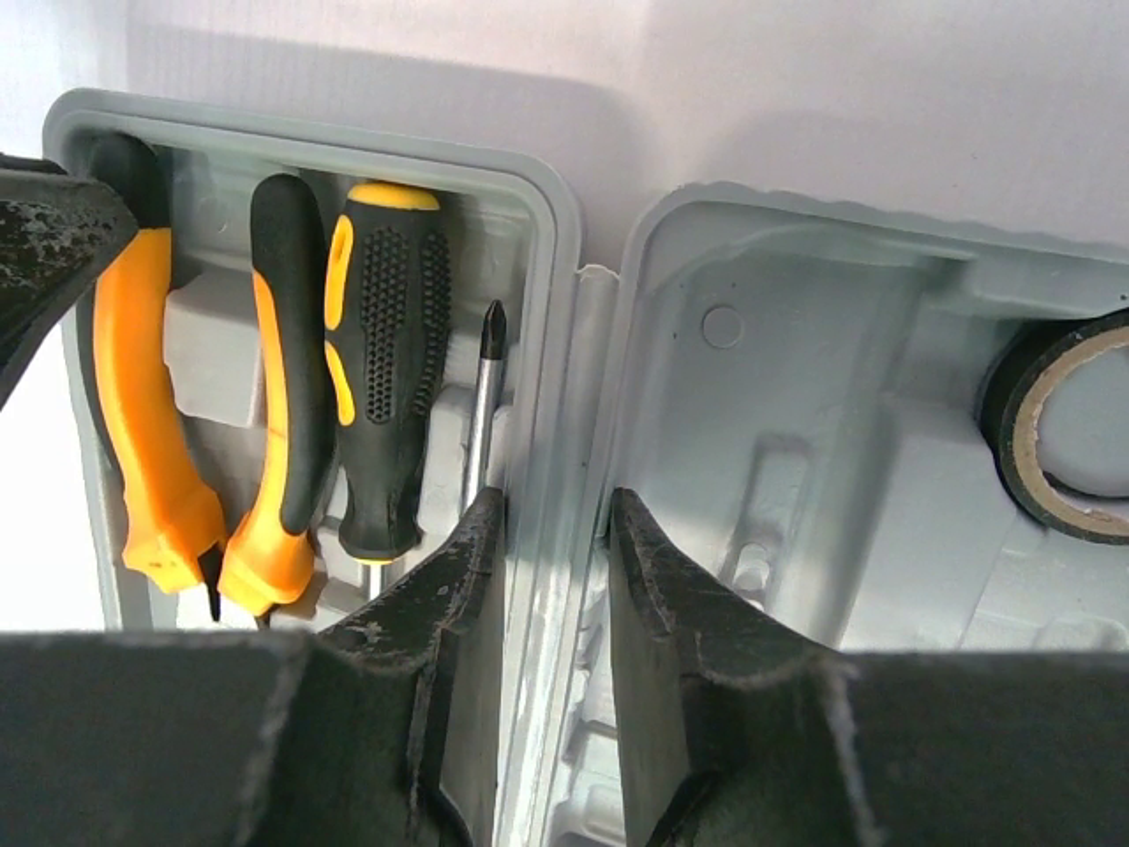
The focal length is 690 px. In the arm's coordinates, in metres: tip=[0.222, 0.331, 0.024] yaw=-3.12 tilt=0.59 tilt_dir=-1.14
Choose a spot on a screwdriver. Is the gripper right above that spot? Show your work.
Screwdriver: at (390, 263)
Spot straight below the gripper: (561, 500)
Offset right in the image ~ -0.030 m
Offset up in the image ~ 0.052 m
Image right, in the arm's axes = (cos(yaw), sin(yaw)) = (cos(-3.12), sin(-3.12)) = (-1.000, -0.022)
Image up, in the arm's axes = (-sin(yaw), cos(yaw)) = (0.022, -1.000)
Move = offset right * image right + offset up * image up = -0.030 * (-1.000, -0.022) + 0.052 * (0.022, -1.000) = (0.031, -0.051) m
Goal = tip + move = (0.222, 0.331) + (0.031, -0.051) = (0.253, 0.280) m
Distance to move = sqrt(0.031**2 + (-0.051)**2) = 0.060 m
Lined up (within 0.02 m)? 0.060 >= 0.02, so no
